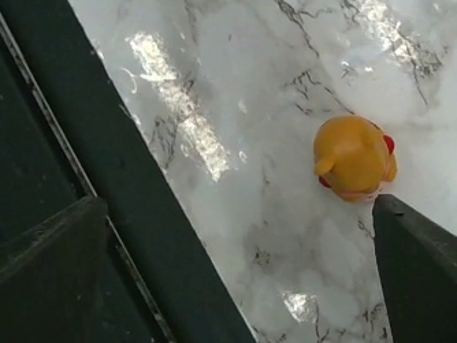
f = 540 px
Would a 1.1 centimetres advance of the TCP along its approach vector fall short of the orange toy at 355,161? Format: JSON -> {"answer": true}
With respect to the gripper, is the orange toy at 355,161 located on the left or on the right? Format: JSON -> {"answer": "right"}
